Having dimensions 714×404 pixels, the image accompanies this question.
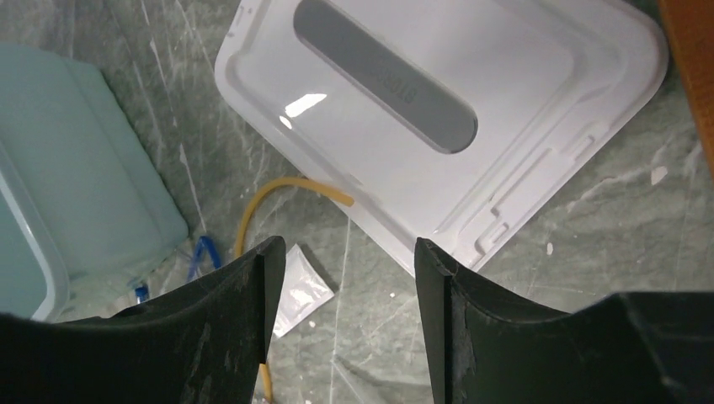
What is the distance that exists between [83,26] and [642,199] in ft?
1.934

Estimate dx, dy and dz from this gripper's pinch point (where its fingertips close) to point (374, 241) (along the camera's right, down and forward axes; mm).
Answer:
(15, 16, 159)

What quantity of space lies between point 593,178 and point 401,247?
0.451 ft

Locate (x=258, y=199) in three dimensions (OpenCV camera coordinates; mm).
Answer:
(-101, 0, 352)

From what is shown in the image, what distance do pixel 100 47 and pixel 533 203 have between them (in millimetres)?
499

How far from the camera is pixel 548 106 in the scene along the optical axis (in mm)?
218

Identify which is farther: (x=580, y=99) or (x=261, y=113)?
(x=261, y=113)

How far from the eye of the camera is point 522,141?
0.750 feet

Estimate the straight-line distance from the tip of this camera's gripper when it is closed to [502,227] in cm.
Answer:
13.7

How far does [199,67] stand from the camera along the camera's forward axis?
362 mm

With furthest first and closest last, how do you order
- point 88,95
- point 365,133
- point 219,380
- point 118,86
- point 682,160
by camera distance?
1. point 118,86
2. point 88,95
3. point 365,133
4. point 682,160
5. point 219,380

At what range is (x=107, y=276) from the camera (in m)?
0.326

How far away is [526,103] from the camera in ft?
0.732

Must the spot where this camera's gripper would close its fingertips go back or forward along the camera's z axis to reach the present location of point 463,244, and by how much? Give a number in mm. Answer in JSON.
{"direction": "forward", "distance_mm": 109}

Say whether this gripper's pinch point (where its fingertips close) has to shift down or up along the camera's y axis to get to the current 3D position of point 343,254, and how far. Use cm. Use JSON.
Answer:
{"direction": "down", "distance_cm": 3.0}

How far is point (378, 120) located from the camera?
269mm

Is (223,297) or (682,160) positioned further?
(682,160)

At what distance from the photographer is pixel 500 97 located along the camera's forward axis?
229 millimetres

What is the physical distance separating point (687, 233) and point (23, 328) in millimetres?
284

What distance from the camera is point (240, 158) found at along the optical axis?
0.360 meters

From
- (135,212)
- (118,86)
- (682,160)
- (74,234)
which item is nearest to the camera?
(682,160)

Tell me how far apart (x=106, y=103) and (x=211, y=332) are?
444mm

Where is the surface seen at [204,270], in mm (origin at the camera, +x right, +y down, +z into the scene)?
(-182, 80, 416)

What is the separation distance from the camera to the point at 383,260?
1.009 ft

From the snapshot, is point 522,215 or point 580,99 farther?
point 522,215

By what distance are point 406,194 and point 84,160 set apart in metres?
0.311

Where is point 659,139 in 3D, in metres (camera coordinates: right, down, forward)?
(0.171, -0.035, 0.208)
